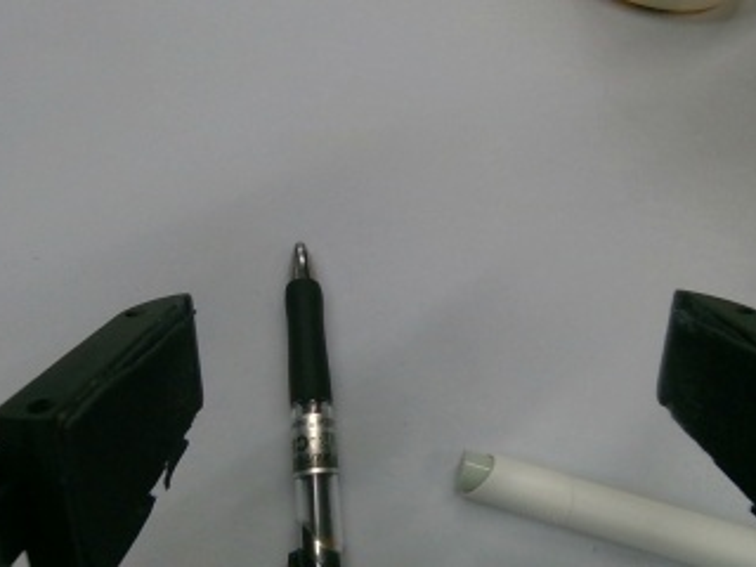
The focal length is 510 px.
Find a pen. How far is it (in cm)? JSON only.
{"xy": [315, 435], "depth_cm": 13.5}
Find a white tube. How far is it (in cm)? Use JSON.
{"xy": [530, 490], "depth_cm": 13.2}
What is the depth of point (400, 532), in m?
0.134
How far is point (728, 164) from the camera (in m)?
0.208
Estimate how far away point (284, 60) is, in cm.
22.6
